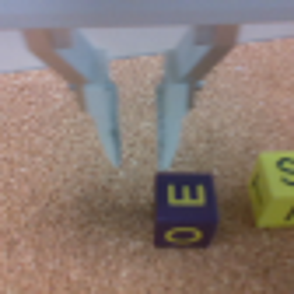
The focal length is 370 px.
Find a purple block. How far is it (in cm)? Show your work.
Location: (187, 215)
Edge pixels: (187, 173), (187, 246)
Size in the image = 246 - 173 = 73 px
Real size ~ 4.5 cm
Distance from the camera = focal length * real size / size in the image = 370 * 4.5 / 73 = 22.8 cm
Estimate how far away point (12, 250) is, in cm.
22.6
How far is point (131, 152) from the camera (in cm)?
27.9
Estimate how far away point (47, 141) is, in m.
0.282
